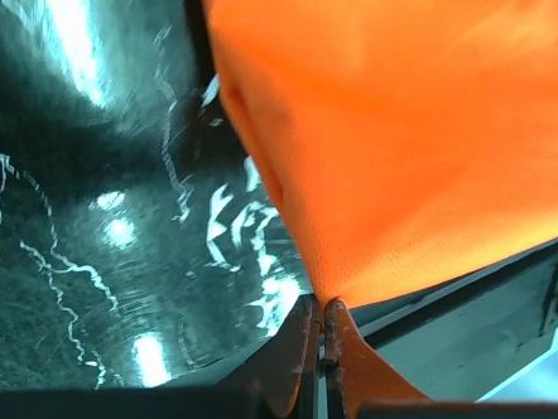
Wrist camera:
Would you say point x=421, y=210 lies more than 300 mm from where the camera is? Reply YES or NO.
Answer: NO
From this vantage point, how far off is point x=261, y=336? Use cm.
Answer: Somewhere near 23.5 cm.
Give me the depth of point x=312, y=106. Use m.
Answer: It's about 0.156 m away.
